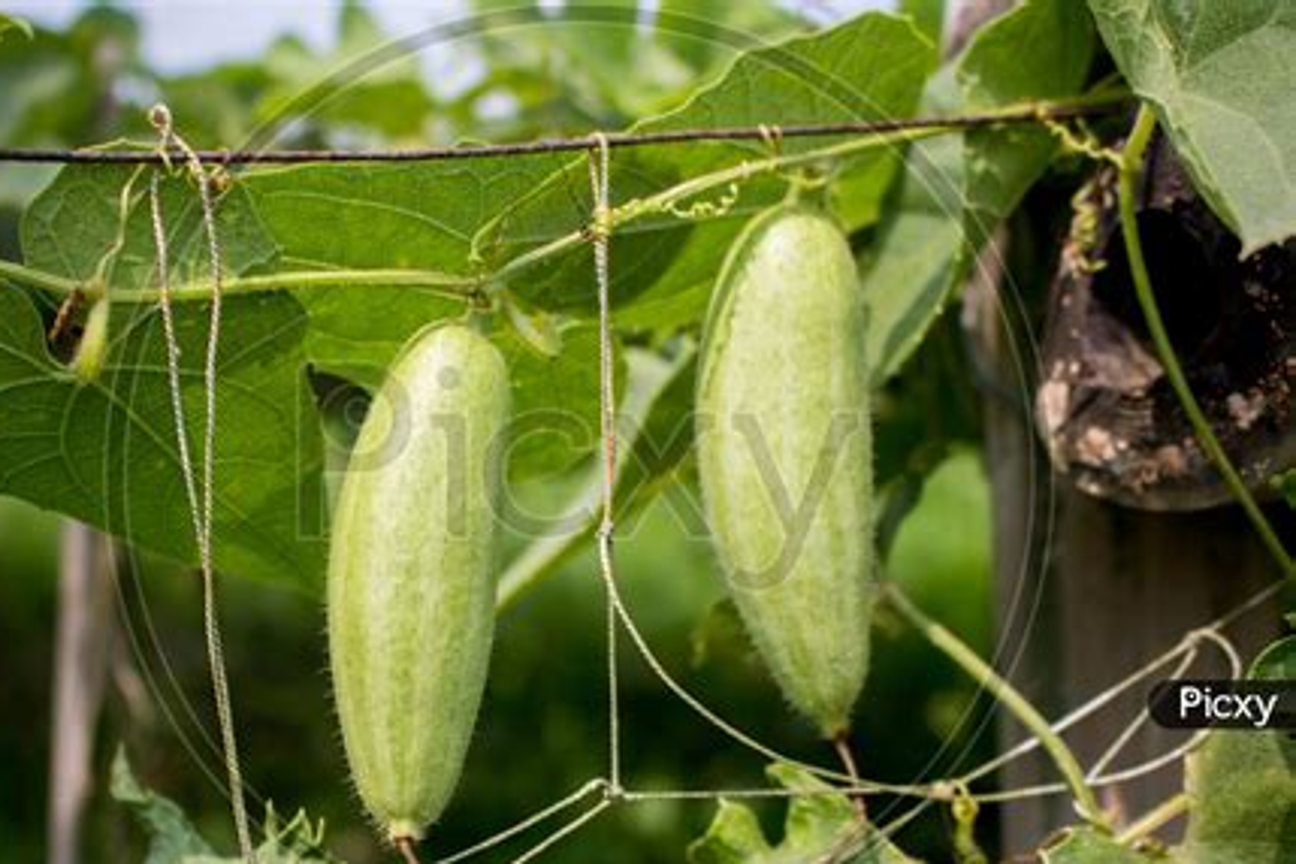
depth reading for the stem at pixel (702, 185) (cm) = 59.6
